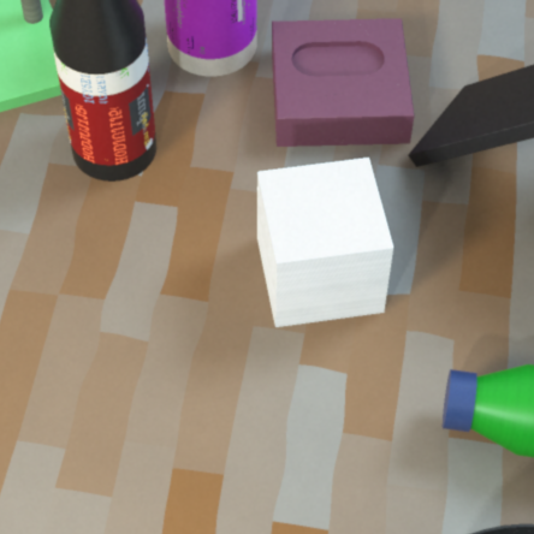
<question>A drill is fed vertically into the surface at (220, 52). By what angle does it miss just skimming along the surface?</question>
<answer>~0 degrees</answer>
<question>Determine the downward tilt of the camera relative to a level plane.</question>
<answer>~55 degrees</answer>
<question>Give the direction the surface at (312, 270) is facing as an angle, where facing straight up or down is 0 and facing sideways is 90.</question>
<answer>~90 degrees</answer>
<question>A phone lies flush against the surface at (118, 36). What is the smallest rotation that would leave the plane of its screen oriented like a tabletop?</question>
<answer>~68 degrees</answer>
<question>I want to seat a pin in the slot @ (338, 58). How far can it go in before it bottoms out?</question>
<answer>~0.4 centimetres</answer>
